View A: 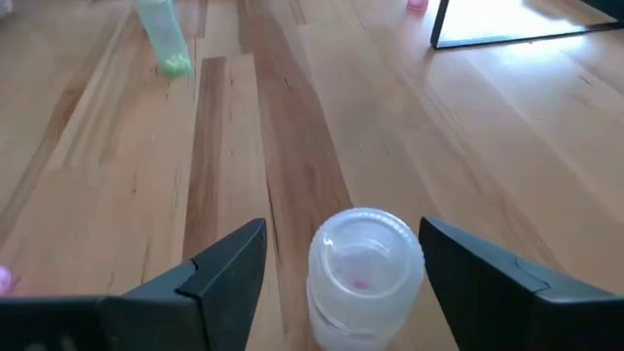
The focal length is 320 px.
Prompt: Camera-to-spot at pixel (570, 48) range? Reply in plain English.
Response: The distance from the camera to the spot at pixel (570, 48) is 0.275m.

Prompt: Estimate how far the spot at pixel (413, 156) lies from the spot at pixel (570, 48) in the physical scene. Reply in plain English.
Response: The distance separating the spot at pixel (570, 48) and the spot at pixel (413, 156) is roughly 0.209m.

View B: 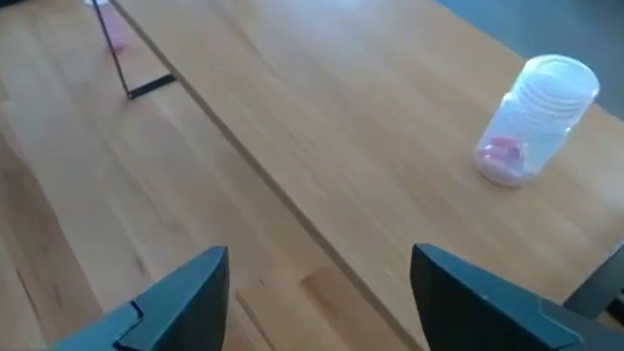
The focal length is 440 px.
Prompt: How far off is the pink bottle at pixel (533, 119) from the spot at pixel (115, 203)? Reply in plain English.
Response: The segment joining the spot at pixel (115, 203) and the pink bottle at pixel (533, 119) has a length of 0.328m.

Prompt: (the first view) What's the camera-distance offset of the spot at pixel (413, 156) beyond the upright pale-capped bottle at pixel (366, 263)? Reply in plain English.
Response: Compared with the upright pale-capped bottle at pixel (366, 263), the spot at pixel (413, 156) is farther from the lens by 0.101m.

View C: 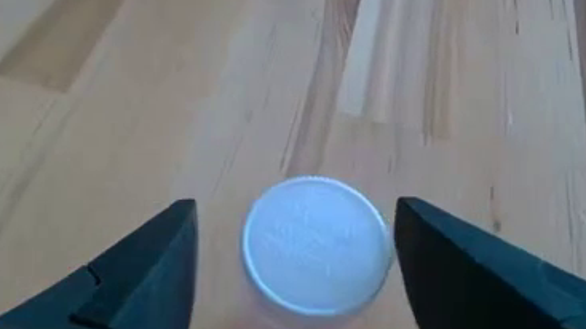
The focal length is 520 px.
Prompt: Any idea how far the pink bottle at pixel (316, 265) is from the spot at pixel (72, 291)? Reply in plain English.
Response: Measured in 3D, the distance from the pink bottle at pixel (316, 265) to the spot at pixel (72, 291) is 0.043m.

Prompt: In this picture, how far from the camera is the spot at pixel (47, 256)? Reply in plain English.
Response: Along the camera's viewing axis, the spot at pixel (47, 256) is 0.148m out.

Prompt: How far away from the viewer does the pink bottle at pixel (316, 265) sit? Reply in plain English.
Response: The distance between the lens and the pink bottle at pixel (316, 265) is 0.093m.

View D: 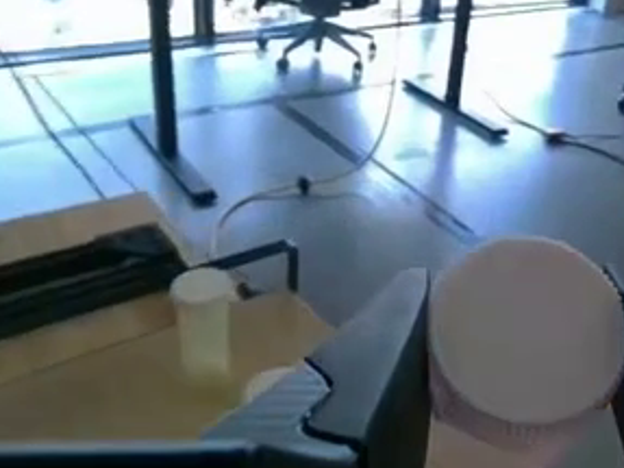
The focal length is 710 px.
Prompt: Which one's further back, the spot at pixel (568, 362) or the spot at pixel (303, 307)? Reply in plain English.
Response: Looking at the spot at pixel (568, 362) and the spot at pixel (303, 307), the one further back is the spot at pixel (303, 307).

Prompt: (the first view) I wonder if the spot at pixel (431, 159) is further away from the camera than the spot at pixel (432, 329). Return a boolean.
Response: true

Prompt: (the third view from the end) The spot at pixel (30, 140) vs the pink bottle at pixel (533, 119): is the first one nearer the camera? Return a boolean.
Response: false

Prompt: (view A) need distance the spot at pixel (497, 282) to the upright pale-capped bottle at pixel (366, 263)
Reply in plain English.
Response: The spot at pixel (497, 282) and the upright pale-capped bottle at pixel (366, 263) sit about 0.034m from each other.

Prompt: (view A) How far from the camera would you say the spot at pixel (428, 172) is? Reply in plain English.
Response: From the lens, the spot at pixel (428, 172) is about 0.183m away.

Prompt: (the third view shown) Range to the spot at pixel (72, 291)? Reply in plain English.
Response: The z-distance from the camera to the spot at pixel (72, 291) is 0.066m.

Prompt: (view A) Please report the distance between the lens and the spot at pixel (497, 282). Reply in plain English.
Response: The depth of the spot at pixel (497, 282) is 0.067m.

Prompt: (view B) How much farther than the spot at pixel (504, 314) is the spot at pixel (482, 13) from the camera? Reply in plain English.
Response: Measured from the camera, the spot at pixel (482, 13) sits behind the spot at pixel (504, 314) by 2.007m.

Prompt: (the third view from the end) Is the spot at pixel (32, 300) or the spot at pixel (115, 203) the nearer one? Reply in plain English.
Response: Checking the spot at pixel (32, 300) against the spot at pixel (115, 203), the one with less depth is the spot at pixel (32, 300).

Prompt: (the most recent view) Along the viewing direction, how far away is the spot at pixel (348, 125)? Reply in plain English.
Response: The spot at pixel (348, 125) sits 3.153m from the camera.

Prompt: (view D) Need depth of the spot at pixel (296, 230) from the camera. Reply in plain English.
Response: The depth at the spot at pixel (296, 230) is 2.398m.

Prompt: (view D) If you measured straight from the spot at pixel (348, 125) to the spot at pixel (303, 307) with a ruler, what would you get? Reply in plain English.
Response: Taking depth into account, the spot at pixel (348, 125) and the spot at pixel (303, 307) are 2.767m apart.

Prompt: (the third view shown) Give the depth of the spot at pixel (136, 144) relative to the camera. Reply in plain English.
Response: Measured from the camera, the spot at pixel (136, 144) is 0.170m away.

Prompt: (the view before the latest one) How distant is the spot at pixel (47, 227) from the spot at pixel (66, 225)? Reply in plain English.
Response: Measured point to point, the spot at pixel (66, 225) and the spot at pixel (47, 227) are 0.006m apart.

